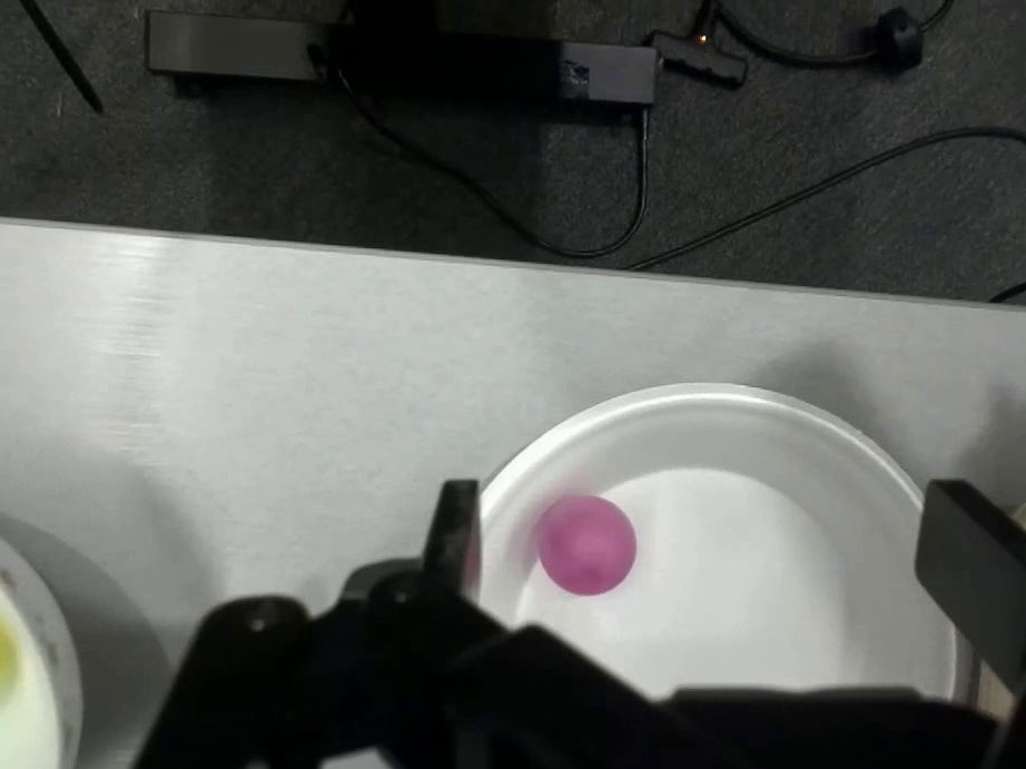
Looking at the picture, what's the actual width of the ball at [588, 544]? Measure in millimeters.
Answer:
41 mm
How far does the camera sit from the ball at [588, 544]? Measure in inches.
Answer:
12.5 in
